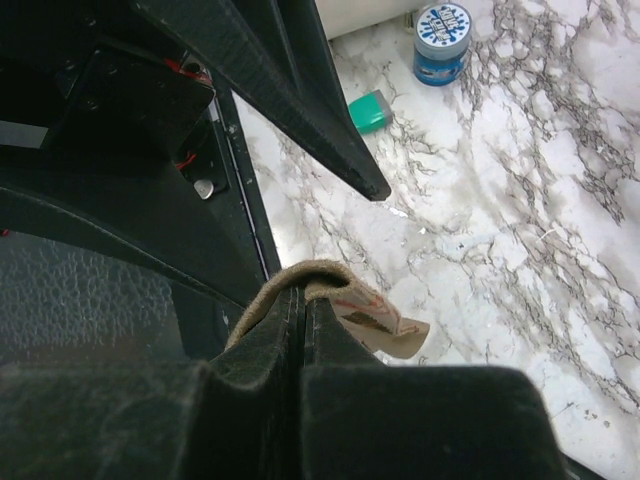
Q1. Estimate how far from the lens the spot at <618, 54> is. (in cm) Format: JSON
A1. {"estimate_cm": 47}

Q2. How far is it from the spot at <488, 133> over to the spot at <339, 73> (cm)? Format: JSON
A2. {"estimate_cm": 21}

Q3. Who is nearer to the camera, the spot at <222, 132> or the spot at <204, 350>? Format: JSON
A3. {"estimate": "spot at <204, 350>"}

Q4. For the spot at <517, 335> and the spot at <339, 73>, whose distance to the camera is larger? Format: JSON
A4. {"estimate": "spot at <339, 73>"}

